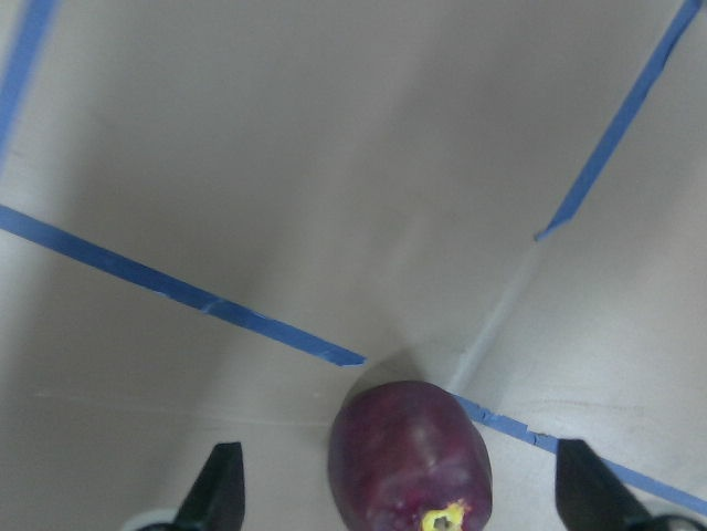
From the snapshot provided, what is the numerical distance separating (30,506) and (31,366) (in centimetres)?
9.0

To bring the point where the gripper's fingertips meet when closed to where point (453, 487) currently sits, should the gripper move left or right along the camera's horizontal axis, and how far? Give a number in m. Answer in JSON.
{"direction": "right", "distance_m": 0.036}

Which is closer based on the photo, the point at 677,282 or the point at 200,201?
the point at 200,201

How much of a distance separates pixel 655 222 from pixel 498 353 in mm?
121

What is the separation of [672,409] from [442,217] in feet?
0.72

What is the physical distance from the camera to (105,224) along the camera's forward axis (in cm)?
25.5

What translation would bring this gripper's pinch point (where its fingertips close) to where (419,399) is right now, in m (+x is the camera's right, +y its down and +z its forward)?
(0.022, 0.015, 0.121)

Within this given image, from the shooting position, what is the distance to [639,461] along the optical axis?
0.36 metres

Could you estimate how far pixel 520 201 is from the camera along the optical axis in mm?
287

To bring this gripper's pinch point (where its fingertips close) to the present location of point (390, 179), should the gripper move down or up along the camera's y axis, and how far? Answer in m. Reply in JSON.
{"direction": "up", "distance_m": 0.104}

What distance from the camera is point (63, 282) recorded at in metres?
0.26

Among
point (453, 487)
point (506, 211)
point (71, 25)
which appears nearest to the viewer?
point (71, 25)

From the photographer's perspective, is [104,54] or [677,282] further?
[677,282]

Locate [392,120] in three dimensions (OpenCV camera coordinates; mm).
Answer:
(19, -76, 264)

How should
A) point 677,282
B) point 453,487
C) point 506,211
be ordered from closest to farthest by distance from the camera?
point 453,487, point 506,211, point 677,282

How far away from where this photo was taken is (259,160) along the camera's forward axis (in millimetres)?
259

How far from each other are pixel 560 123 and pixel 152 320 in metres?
0.24

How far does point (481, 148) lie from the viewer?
275mm

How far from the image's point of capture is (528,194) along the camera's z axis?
0.29 meters

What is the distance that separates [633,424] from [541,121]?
0.22 meters

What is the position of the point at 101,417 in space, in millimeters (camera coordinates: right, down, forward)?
(-141, 83, 283)

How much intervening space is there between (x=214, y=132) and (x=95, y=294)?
0.10 meters

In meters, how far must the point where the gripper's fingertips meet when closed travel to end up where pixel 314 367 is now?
0.14

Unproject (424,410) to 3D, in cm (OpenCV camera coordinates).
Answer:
(3.7, 7.7, 27.4)

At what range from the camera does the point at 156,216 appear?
25.8 centimetres

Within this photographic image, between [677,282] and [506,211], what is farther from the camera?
[677,282]

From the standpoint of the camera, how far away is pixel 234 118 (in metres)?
0.25
